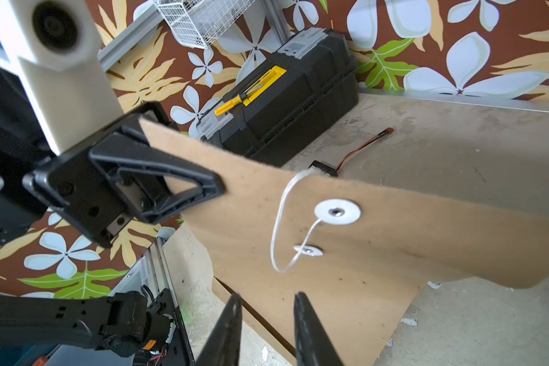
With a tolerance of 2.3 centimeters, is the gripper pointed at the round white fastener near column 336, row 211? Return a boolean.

false

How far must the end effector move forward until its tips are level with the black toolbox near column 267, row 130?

Still 43.7 centimeters.

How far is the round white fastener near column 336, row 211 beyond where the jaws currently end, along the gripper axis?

3.6 centimeters along the approach axis.

